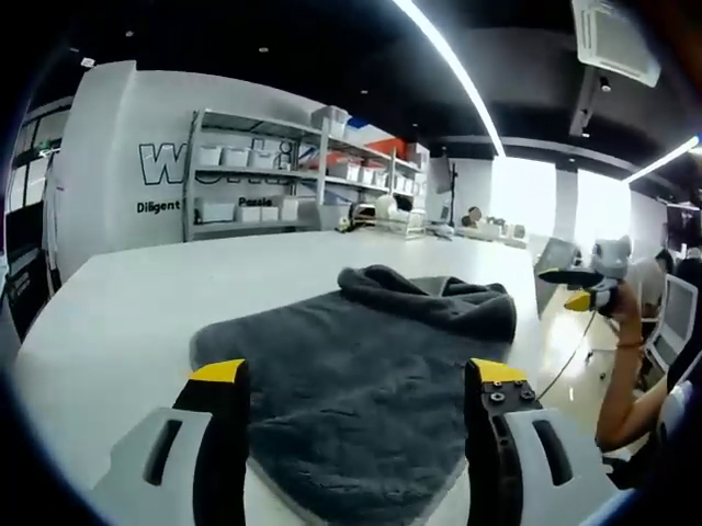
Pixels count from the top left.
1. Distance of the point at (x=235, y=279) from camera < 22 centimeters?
No.
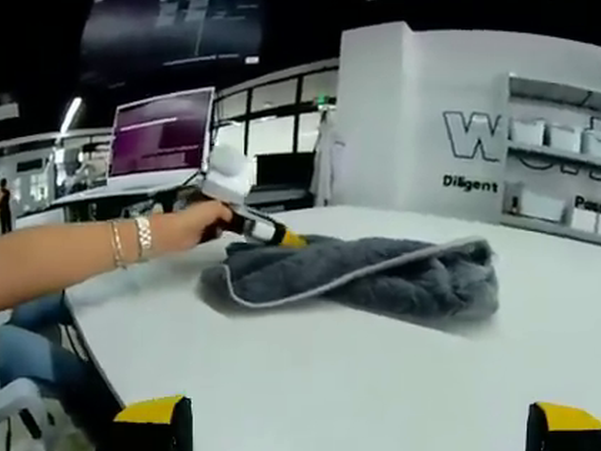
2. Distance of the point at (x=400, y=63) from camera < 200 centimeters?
No.
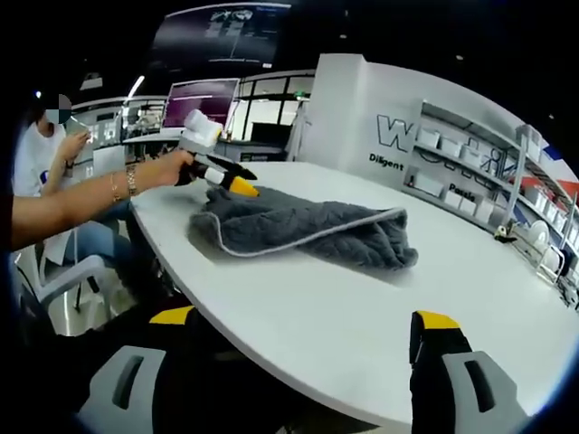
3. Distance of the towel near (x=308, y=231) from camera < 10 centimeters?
No.
